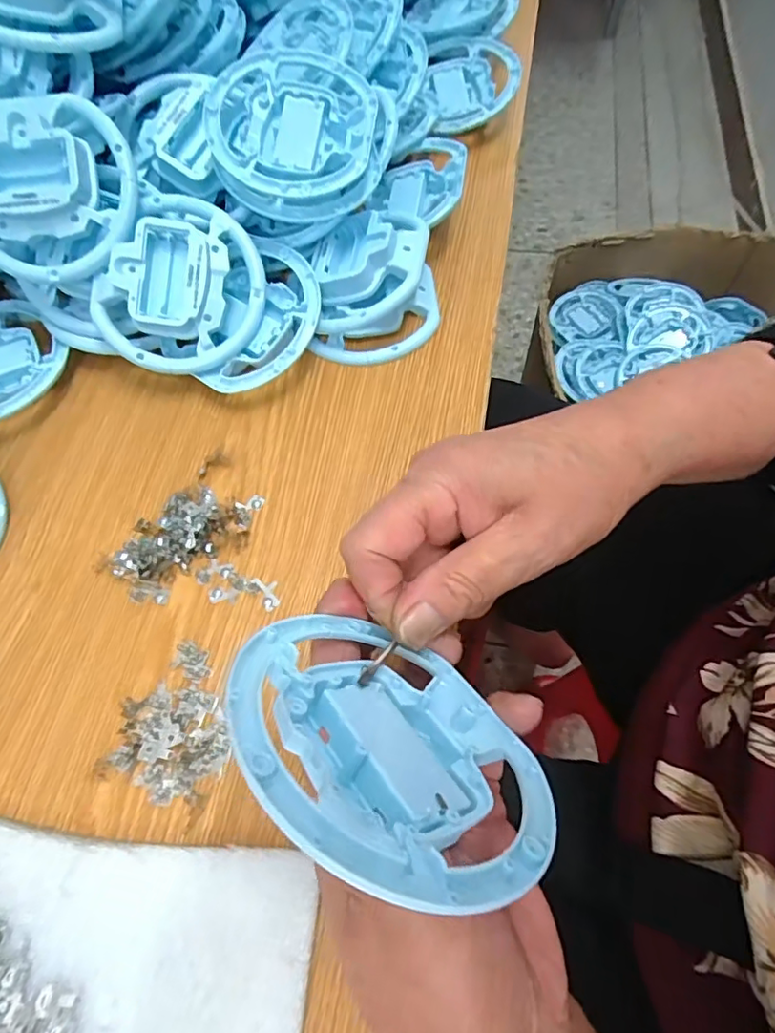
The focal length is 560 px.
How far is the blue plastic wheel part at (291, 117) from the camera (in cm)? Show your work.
Edge pixels: (203, 125), (375, 125)
Real size ≈ 10.4 cm
Size in pixels = 375 − 203 = 172 px
Distance from the camera = focal length × real size ÷ size in pixels = 560 × 10.4 ÷ 172 = 33.9 cm
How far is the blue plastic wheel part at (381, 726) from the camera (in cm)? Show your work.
Edge pixels: (253, 635), (519, 900)
Real size ≈ 11.6 cm
Size in pixels = √((519 − 253)² + (900 − 635)²) = 375 px
Distance from the camera = focal length × real size ÷ size in pixels = 560 × 11.6 ÷ 375 = 17.3 cm
